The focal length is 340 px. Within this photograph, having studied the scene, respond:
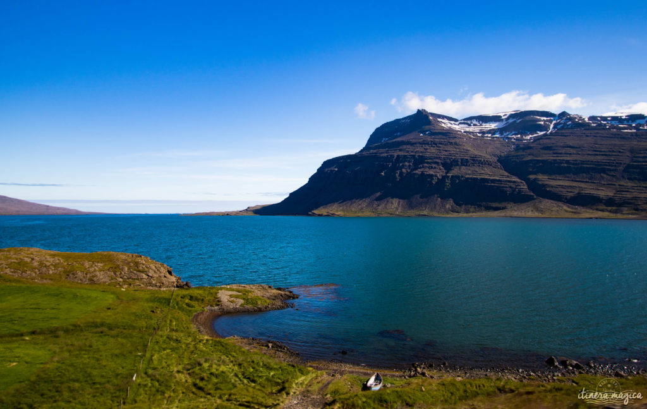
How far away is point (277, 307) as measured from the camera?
173ft

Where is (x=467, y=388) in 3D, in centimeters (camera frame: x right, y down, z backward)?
(1148, 1469, -2684)

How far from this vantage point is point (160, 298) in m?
48.8

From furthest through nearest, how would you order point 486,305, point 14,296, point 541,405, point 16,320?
point 486,305, point 14,296, point 16,320, point 541,405

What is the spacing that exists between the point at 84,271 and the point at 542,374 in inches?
2538

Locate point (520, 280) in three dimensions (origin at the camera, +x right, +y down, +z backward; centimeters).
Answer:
(3984, 1543, -6781)

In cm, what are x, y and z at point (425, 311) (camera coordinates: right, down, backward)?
(1516, 1596, -4994)

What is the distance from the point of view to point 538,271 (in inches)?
2992

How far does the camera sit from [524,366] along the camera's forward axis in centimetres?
3303

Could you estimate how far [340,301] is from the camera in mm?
56469

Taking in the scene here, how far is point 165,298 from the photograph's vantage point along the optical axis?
161ft

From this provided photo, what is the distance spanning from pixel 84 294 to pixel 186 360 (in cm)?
2460

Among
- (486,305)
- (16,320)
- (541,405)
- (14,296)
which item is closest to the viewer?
(541,405)

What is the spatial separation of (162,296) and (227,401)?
31.0m

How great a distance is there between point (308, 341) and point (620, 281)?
216ft

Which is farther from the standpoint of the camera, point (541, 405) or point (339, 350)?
point (339, 350)

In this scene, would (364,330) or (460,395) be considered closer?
(460,395)

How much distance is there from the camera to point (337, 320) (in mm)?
46750

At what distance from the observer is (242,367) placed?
29.5 m

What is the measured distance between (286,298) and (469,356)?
103 feet

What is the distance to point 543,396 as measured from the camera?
25.3 metres

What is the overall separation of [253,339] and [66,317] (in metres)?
19.7
